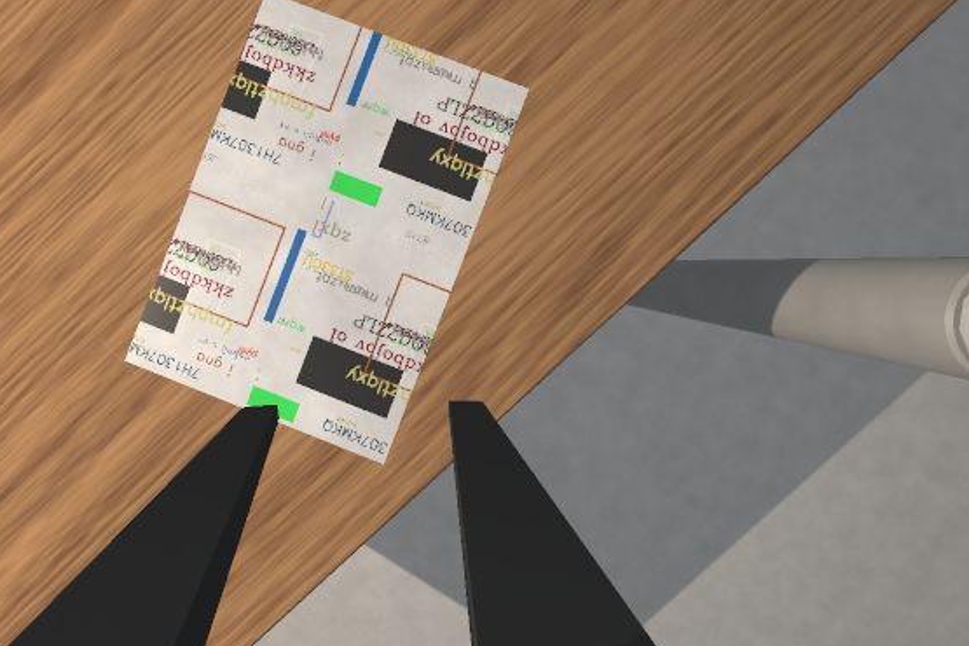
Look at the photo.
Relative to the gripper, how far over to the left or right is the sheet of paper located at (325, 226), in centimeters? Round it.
Something like 5 cm to the left.
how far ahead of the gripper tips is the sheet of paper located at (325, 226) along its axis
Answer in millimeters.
285 mm from the fingertips.
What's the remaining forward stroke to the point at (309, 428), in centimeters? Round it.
23 cm.
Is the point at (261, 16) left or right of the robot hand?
Left.
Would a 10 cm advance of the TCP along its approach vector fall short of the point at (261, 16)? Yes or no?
yes
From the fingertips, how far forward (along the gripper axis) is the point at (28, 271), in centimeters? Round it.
Close to 28 cm.
